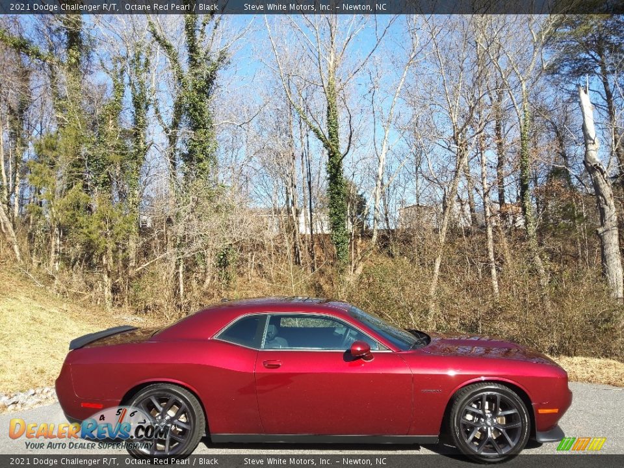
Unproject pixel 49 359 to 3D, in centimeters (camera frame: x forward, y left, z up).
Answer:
(880, 483, -230)

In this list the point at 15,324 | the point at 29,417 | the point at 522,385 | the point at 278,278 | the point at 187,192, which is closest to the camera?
the point at 522,385

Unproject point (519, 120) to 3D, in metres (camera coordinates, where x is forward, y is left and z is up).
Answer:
(19.00, -8.22, 4.51)

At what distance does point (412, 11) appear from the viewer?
17.8 m

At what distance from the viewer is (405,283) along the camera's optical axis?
10039 mm

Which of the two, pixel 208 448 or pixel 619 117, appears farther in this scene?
pixel 619 117

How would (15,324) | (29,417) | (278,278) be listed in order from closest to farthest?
(29,417)
(15,324)
(278,278)

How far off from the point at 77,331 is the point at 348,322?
967cm

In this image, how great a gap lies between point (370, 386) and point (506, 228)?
18.3 metres

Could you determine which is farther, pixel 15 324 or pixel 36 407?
pixel 15 324

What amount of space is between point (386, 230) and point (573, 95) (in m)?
13.1

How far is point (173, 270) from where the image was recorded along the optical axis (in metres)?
16.3

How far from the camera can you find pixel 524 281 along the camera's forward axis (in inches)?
358

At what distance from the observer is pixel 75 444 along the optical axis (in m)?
4.38

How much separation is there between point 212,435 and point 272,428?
517mm

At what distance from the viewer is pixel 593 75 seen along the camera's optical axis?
23438mm

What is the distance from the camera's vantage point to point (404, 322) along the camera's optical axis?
10.0 m

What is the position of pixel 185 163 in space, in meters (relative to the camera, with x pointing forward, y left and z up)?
(18.92, 5.00, 2.79)

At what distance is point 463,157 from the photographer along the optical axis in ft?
51.2

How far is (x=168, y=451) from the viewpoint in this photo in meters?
4.06

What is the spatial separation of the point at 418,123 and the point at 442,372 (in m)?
17.3

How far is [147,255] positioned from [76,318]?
524cm

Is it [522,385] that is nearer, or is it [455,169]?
[522,385]
